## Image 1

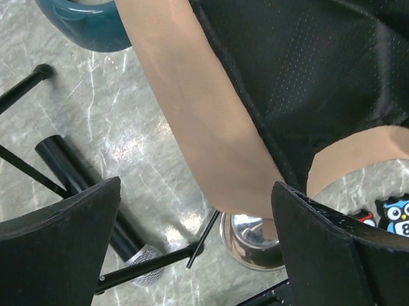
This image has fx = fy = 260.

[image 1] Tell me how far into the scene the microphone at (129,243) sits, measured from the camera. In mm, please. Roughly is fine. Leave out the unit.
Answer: 331
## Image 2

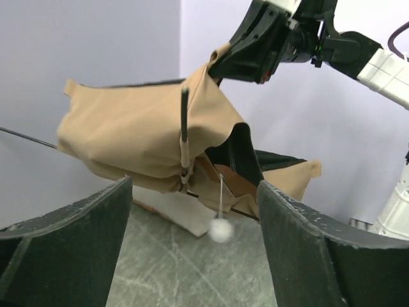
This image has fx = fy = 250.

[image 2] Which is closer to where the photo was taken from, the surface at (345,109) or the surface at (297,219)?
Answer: surface at (297,219)
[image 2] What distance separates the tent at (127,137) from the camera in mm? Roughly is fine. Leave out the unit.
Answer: 345
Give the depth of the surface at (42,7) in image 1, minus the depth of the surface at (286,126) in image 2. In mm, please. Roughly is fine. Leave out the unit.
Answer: -548
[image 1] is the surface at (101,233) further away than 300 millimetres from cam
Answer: no
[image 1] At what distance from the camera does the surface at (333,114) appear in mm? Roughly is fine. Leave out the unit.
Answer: 316
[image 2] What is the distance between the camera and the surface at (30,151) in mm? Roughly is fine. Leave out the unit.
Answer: 569
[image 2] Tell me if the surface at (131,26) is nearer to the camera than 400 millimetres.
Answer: no
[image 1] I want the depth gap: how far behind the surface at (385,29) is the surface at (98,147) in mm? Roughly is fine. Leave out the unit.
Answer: 68
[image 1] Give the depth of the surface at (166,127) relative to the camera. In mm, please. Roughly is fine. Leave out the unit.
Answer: 358
